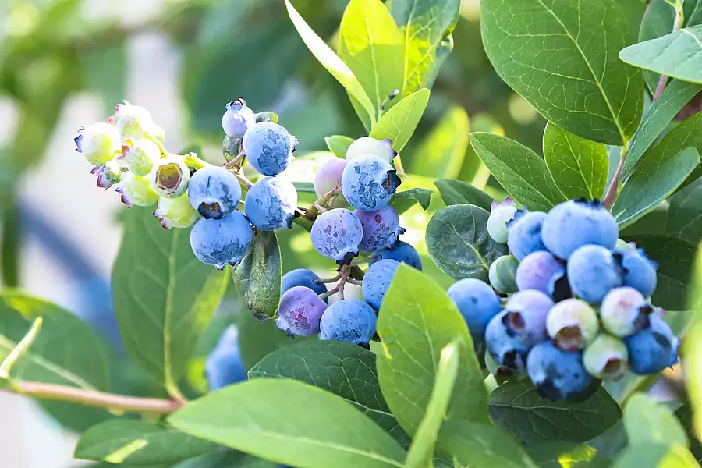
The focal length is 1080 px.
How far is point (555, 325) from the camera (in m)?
0.201
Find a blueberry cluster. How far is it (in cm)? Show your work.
Position in the image: (565, 301)
Edges: (487, 231), (667, 366)
Size in the image = sqrt((667 - 487)^2 + (366 - 231)^2) = 225 px
Real size ≈ 4.3 cm
Depth = focal length * real size / size in the image = 1080 * 4.3 / 225 = 20.6 cm
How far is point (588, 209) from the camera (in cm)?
21.4
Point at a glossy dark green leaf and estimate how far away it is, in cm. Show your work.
Position in the image: (421, 351)
Edges: (401, 264), (448, 418)
Size in the image = sqrt((448 - 401)^2 + (418 - 264)^2) = 161 px
Real size ≈ 3.2 cm
Depth = focal length * real size / size in the image = 1080 * 3.2 / 161 = 21.5 cm
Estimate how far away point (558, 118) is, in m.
0.263
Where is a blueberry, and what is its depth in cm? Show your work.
Position in the image: (579, 228)
Edges: (541, 232), (616, 222)
Size in the image = sqrt((616 - 541)^2 + (232 - 222)^2) = 76 px
Real size ≈ 1.5 cm
Depth = focal length * real size / size in the image = 1080 * 1.5 / 76 = 21.3 cm
